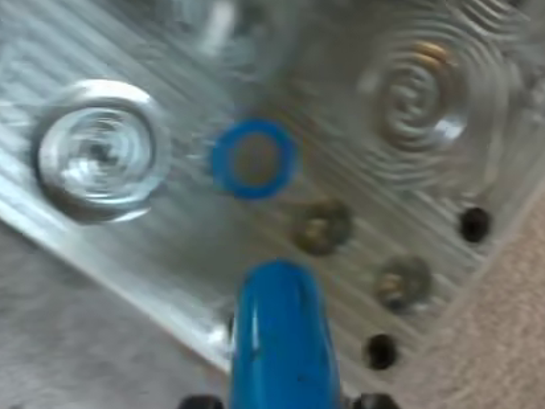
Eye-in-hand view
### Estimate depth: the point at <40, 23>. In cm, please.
The depth is 21.9 cm.

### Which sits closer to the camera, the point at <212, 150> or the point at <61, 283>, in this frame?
Closer: the point at <212, 150>

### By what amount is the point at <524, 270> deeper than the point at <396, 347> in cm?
Depth difference is 6.3 cm.

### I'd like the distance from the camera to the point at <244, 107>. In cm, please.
The camera is 22.7 cm from the point at <244, 107>.

